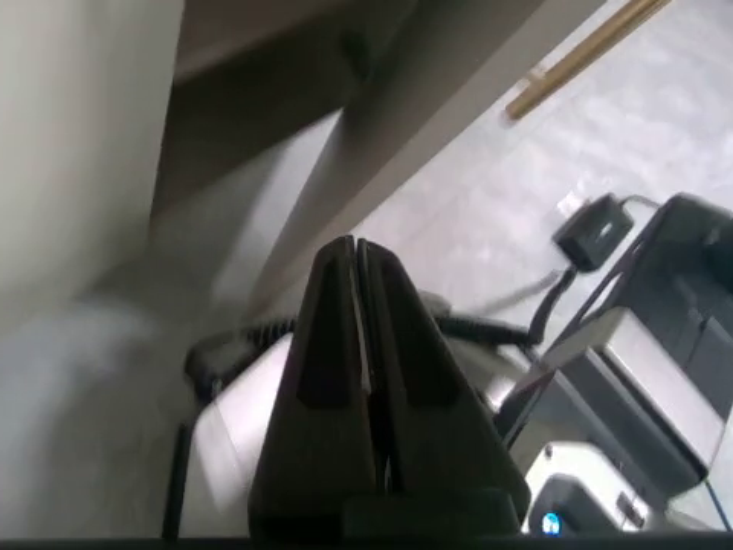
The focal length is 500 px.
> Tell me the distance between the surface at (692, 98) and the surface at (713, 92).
~124 mm
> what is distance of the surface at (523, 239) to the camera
~1065 mm
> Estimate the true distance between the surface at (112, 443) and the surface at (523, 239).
~845 mm
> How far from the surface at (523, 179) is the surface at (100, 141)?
~920 mm
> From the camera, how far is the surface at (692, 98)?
~1490 mm
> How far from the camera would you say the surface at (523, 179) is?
~1101 mm
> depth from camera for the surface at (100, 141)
~358 mm
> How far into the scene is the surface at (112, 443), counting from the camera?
~612 mm
